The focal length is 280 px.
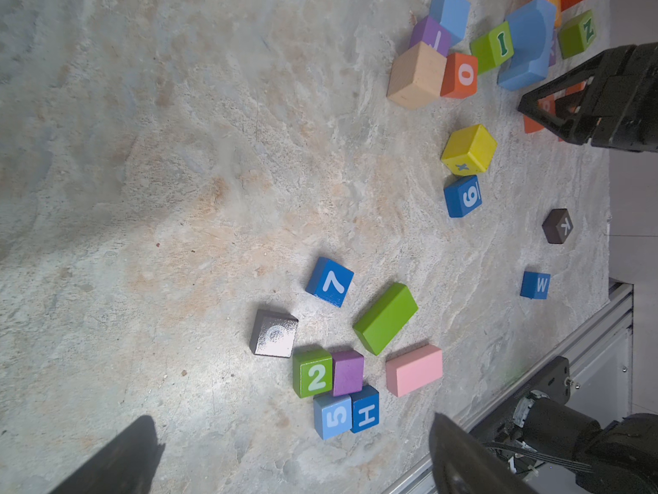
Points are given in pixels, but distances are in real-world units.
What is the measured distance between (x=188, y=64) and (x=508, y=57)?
289 millimetres

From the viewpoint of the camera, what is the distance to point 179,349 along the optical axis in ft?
0.597

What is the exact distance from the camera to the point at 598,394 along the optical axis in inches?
20.12

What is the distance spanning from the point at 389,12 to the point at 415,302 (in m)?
0.237

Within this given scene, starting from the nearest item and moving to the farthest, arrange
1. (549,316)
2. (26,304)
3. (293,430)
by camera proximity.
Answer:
(26,304) < (293,430) < (549,316)

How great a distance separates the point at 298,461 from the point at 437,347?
0.178 meters

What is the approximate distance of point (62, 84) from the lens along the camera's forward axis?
0.142 m

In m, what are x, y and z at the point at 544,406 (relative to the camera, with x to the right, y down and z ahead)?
(0.265, 0.186, 0.379)

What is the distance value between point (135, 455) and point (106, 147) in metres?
0.155

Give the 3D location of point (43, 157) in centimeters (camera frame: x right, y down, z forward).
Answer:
(-15.5, -4.6, 13.9)

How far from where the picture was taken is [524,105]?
0.333 meters

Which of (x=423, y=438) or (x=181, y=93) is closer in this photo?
(x=181, y=93)

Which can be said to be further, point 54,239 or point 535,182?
point 535,182

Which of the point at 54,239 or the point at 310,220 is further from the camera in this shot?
the point at 310,220

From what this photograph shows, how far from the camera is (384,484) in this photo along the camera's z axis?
0.295 meters

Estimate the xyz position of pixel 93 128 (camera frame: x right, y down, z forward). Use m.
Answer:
(-0.134, -0.063, 0.150)

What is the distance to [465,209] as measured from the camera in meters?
0.297

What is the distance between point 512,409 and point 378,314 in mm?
270

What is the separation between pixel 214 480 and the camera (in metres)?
0.201

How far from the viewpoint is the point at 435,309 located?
0.310m

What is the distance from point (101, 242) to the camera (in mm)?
155

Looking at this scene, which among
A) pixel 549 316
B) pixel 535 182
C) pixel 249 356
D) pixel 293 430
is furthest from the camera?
pixel 549 316

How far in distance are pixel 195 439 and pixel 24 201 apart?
0.178 meters
